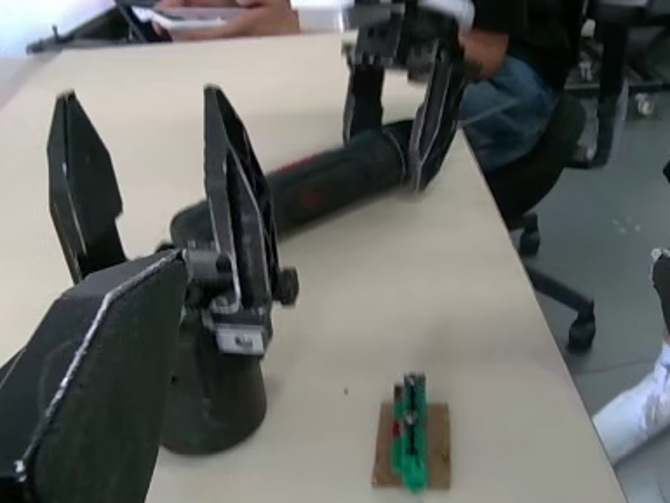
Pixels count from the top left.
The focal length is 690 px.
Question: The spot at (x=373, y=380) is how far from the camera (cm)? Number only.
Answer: 29.8

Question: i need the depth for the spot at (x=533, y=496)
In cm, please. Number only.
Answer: 24.2

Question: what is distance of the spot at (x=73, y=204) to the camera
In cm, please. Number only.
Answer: 22.6

